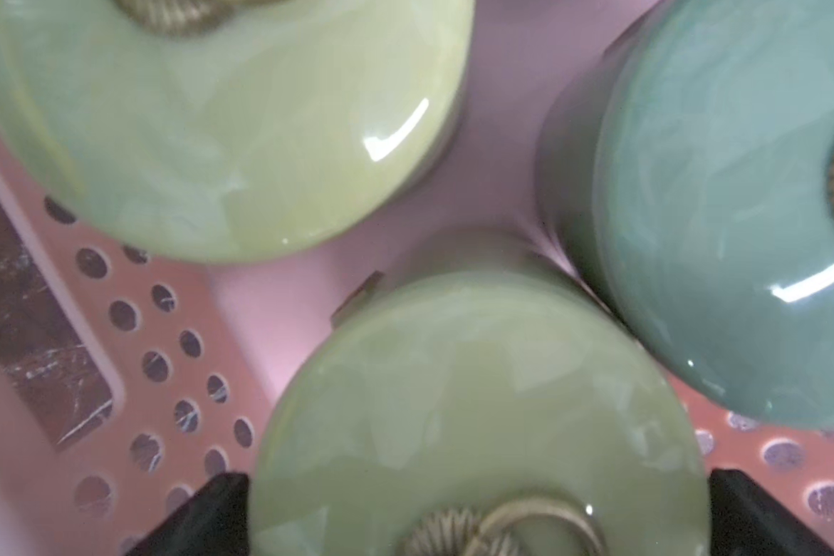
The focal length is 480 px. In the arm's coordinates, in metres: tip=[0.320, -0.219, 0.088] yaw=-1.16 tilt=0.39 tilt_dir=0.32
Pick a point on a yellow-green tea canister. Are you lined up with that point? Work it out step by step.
Yellow-green tea canister: at (462, 387)
Where the gripper would land: (478, 490)
Error right in the image: about -0.003 m
Error up in the image: about 0.028 m
Image right, in the arm's axes = (cos(yaw), sin(yaw)) = (cos(-1.16), sin(-1.16)) = (0.399, -0.917)
Image up, in the arm's axes = (-sin(yaw), cos(yaw)) = (0.917, 0.399)
Move = error right * image right + error up * image up = -0.003 * (0.399, -0.917) + 0.028 * (0.917, 0.399) = (0.024, 0.014) m
Goal = tip + move = (0.320, -0.219) + (0.024, 0.014) = (0.344, -0.205) m
Distance to move = sqrt(0.024^2 + 0.014^2) = 0.028 m
Lined up (within 0.02 m)? 0.028 >= 0.02, so no
